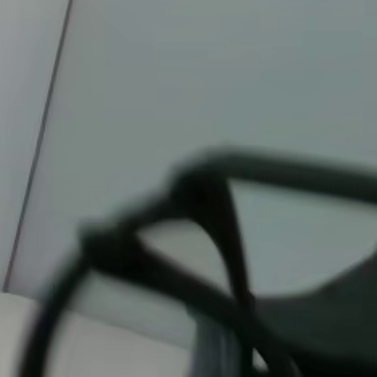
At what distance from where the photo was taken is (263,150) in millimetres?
789

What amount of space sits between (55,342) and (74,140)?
178 mm

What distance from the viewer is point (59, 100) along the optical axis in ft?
2.754

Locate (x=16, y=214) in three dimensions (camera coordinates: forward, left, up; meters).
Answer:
(0.851, 0.146, -0.023)

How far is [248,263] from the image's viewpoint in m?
0.803

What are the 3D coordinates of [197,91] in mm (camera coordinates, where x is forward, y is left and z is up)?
(802, -7, 80)

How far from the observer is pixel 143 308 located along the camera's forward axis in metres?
0.833

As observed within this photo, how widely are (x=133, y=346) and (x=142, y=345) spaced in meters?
0.013

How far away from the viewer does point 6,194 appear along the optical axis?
0.824 meters

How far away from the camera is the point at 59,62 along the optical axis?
0.836m

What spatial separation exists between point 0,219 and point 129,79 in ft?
0.518

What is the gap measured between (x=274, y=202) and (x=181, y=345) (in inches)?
5.75

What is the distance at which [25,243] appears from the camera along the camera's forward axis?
86.0cm

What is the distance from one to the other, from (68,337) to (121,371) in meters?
0.068

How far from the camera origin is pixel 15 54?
30.11 inches

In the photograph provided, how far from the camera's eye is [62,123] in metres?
0.840

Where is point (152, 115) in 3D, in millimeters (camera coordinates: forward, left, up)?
(816, 30, 61)

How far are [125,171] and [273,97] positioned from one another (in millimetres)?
141
